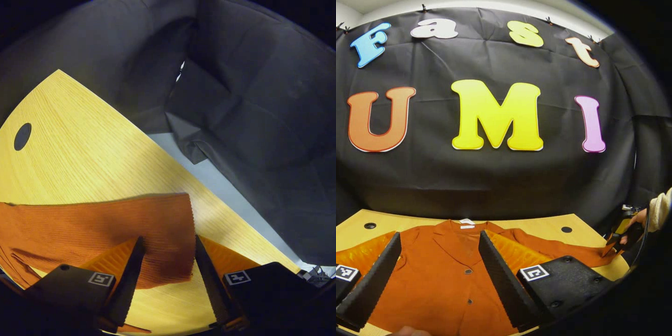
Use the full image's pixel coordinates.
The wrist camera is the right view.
- Give an estimate of the distance between the black cloth wall at pixel column 445, row 179 and the orange button-front garment at pixel column 445, row 280.
A) 670 millimeters B) 1120 millimeters C) 1870 millimeters D) 401 millimeters
- D)
- the orange button-front garment at pixel column 445, row 280 or the black cloth wall at pixel column 445, row 179 nearer to camera
A) the orange button-front garment B) the black cloth wall
- A)
- Please report the distance between the lens and the wooden table at pixel column 348, row 235.
A) 315 millimeters B) 213 millimeters
- A)
